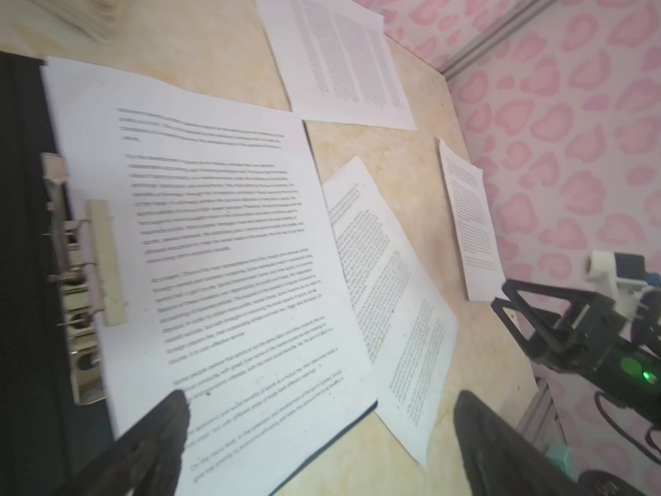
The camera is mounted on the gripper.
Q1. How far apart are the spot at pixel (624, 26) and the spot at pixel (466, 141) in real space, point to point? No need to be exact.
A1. about 0.30 metres

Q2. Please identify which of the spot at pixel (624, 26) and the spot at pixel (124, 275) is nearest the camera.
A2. the spot at pixel (124, 275)

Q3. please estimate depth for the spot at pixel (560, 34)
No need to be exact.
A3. about 0.58 metres

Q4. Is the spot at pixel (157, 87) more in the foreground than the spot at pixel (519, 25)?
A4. yep

